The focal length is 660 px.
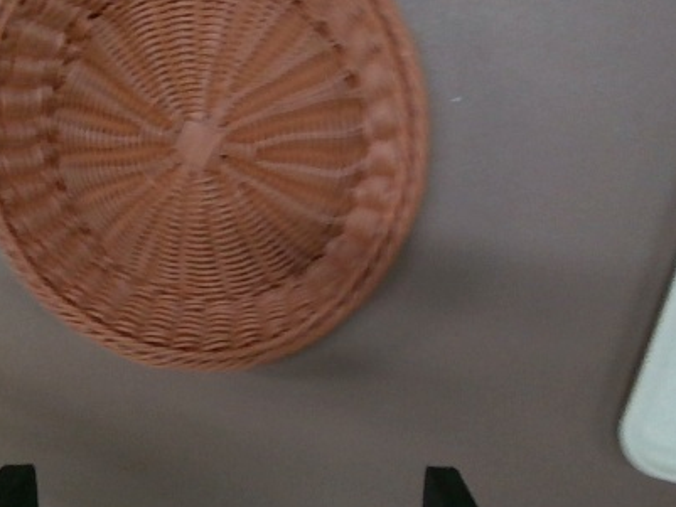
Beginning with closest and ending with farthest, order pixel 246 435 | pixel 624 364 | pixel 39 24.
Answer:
pixel 39 24 < pixel 624 364 < pixel 246 435

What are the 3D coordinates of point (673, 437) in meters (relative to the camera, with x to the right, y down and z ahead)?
(0.221, 0.122, 0.447)

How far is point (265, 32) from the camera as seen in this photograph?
0.418m

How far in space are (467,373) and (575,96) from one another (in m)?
0.193

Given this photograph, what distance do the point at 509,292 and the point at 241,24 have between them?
0.248 metres

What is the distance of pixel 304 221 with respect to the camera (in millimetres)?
439

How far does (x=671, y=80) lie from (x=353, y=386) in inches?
11.06

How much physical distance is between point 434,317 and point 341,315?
81mm

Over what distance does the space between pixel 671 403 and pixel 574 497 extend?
3.69 inches

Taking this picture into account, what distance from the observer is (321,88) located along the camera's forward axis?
1.376 feet

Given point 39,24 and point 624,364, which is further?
point 624,364

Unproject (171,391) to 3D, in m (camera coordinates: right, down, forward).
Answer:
(-0.128, 0.106, 0.490)

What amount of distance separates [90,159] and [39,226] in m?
0.059

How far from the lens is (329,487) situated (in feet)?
1.606

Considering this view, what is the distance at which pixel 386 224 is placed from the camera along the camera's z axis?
388 millimetres

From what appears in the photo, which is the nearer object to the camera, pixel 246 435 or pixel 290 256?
pixel 290 256

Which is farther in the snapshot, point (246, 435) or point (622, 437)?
point (246, 435)

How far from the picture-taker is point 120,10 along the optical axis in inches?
16.67

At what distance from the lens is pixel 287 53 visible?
1.373 ft

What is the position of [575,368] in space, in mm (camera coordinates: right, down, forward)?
(158, 77, 450)

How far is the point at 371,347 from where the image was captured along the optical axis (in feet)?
1.519

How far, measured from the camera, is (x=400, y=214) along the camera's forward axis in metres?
0.388

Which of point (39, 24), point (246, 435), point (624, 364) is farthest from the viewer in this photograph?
point (246, 435)
